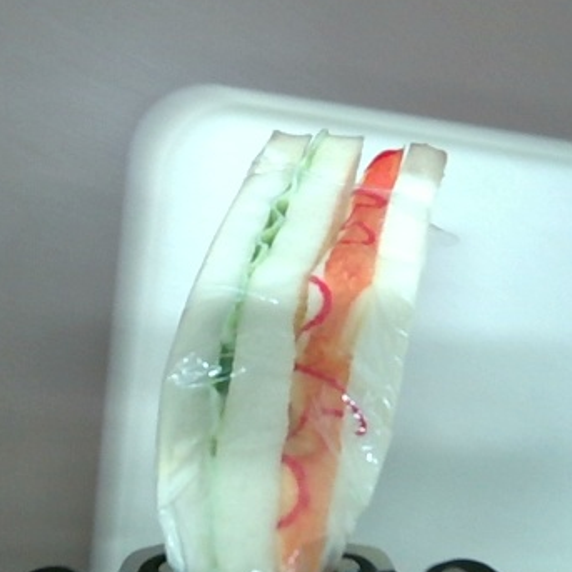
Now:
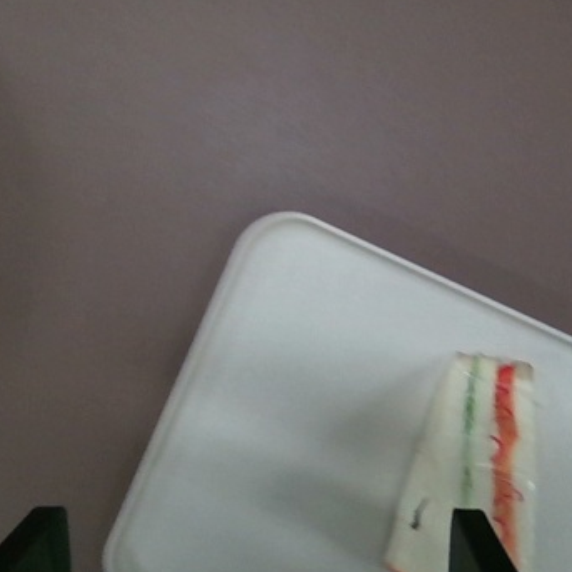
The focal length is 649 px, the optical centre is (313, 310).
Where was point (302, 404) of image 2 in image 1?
hidden
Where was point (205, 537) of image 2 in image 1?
hidden
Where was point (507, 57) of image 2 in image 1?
out of view
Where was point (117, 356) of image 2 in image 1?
[41, 365]
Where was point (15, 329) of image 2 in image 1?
out of view
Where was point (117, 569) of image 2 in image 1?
out of view
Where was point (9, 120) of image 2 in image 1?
out of view
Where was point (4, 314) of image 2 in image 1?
out of view
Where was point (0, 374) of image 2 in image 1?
out of view
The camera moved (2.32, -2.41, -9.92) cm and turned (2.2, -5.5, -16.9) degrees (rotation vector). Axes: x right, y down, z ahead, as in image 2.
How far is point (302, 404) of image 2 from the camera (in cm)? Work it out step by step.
In image 1: hidden, so can't triangulate
Estimated depth ≈ 39.0 cm
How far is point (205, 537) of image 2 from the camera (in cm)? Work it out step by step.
In image 1: hidden, so can't triangulate
Estimated depth ≈ 39.9 cm
